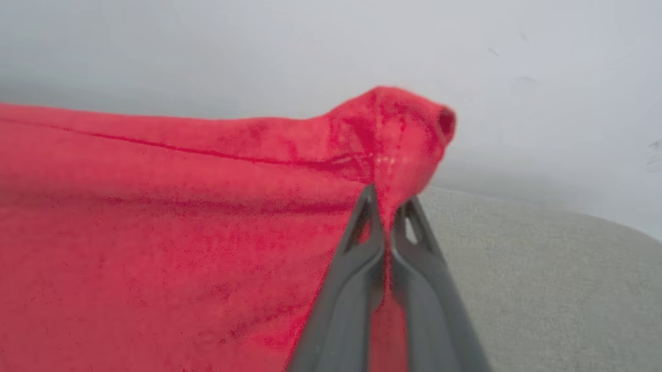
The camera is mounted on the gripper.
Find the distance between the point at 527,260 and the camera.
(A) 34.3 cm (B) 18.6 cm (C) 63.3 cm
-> (A) 34.3 cm
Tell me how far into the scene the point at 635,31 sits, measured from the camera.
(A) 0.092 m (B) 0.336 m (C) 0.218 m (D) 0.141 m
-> (B) 0.336 m
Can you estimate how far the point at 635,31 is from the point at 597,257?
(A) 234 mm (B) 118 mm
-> (A) 234 mm
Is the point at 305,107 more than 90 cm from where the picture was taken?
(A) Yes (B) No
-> (B) No
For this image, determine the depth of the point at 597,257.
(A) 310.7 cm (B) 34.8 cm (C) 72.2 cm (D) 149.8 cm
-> (B) 34.8 cm
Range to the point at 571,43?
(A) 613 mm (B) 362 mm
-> (B) 362 mm
